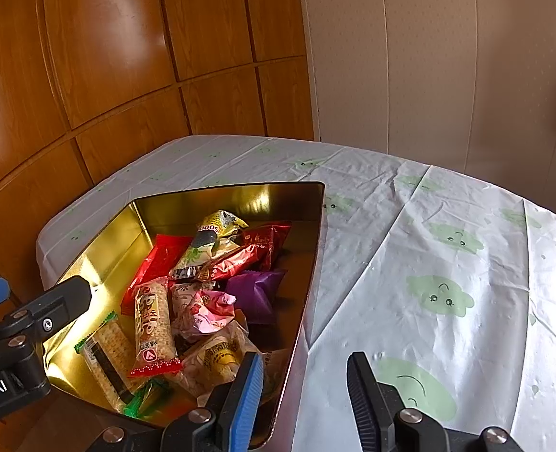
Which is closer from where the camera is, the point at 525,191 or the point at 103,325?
the point at 103,325

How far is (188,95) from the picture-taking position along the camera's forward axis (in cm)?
96.9

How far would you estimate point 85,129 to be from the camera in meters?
0.70

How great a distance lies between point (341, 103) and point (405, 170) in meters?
1.16

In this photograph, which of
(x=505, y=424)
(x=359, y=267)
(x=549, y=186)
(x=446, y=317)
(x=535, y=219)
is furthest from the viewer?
(x=549, y=186)

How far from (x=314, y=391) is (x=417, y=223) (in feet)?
0.77

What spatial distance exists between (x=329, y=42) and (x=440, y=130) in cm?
70.6

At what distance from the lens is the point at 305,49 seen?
139.5 cm

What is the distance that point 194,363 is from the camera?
178 mm

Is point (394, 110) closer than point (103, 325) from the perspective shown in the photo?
No

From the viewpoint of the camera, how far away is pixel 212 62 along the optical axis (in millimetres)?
996

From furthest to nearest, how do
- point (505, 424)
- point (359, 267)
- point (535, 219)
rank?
point (535, 219) → point (359, 267) → point (505, 424)

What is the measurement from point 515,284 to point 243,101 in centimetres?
120.2

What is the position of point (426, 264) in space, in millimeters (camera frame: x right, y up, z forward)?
(147, -34, 266)

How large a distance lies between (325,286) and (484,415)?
17.8cm

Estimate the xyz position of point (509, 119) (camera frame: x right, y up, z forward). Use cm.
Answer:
(96.3, 52.3, 92.7)

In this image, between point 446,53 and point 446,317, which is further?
point 446,53

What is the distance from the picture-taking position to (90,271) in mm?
307

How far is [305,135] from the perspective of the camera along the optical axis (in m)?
1.62

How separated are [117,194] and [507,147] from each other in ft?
4.72

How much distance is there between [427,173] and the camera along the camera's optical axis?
0.43 m

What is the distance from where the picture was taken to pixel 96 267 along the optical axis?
0.32 metres

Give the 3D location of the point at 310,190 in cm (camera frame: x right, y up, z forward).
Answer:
(3.6, 4.1, 33.2)
